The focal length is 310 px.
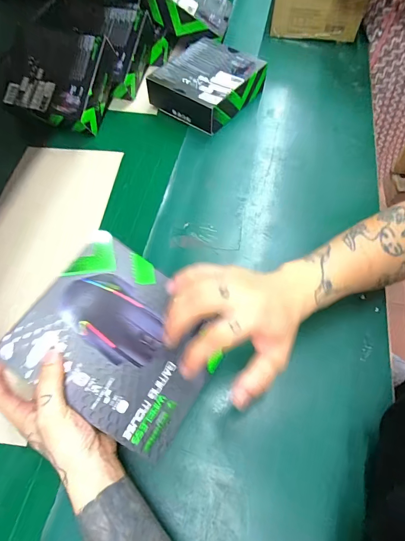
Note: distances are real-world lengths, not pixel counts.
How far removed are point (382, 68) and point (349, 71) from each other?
0.141 metres

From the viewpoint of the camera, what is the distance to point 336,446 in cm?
34.4

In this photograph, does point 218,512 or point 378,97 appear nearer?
point 218,512

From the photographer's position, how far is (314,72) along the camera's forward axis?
2.348 ft

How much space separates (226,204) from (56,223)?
1.010ft

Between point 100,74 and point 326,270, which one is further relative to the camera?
point 100,74

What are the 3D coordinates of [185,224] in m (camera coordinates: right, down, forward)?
(-0.027, -0.073, 0.493)

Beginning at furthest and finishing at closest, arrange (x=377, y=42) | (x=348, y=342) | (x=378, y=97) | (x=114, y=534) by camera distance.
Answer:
1. (x=378, y=97)
2. (x=377, y=42)
3. (x=348, y=342)
4. (x=114, y=534)

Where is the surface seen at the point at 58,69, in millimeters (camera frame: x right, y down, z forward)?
(-269, -377, 596)

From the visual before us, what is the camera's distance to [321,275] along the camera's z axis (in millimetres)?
321

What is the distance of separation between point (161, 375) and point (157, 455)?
0.072 m

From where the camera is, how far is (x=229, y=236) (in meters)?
0.479

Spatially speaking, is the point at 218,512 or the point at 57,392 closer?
the point at 57,392

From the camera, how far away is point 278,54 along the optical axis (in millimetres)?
765

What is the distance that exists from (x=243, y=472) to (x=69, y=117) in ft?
2.072

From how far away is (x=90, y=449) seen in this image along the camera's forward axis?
0.278m

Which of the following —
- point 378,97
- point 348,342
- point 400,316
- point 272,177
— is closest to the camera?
point 348,342

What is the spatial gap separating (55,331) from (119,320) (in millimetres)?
60

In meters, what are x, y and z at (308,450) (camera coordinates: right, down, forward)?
(0.117, 0.199, 0.344)

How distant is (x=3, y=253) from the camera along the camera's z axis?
53.0 centimetres

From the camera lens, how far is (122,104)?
683 millimetres

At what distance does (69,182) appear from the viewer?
1.942 ft

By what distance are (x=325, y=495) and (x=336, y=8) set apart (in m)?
0.926
